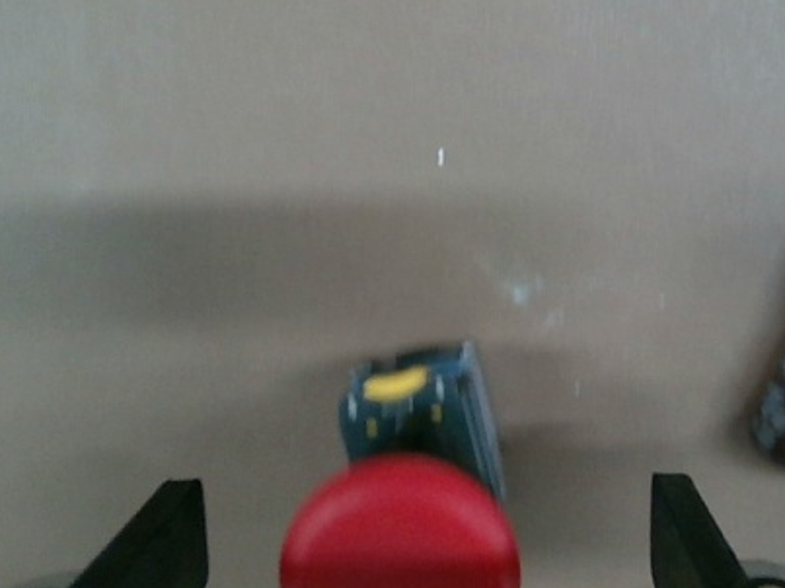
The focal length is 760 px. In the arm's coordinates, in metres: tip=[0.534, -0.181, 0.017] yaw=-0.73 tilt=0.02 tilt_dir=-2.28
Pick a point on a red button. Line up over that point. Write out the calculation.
Red button: at (400, 569)
Where the gripper would land: (432, 494)
Error right in the picture: about -0.003 m
Error up in the picture: about 0.008 m (as if seen from straight overhead; perspective puts the point's pixel below the landing spot)
Picture right, in the arm's axes = (cos(yaw), sin(yaw)) = (cos(-0.73), sin(-0.73)) = (0.745, -0.667)
Picture up, in the arm's axes = (-sin(yaw), cos(yaw)) = (0.667, 0.745)
Move = error right * picture right + error up * picture up = -0.003 * (0.745, -0.667) + 0.008 * (0.667, 0.745) = (0.003, 0.008) m
New position = tip + move = (0.534, -0.181) + (0.003, 0.008) = (0.537, -0.173) m
Distance to move = sqrt(0.003^2 + 0.008^2) = 0.009 m
Lined up before the move (within 0.02 m)? 0.009 < 0.02, so yes
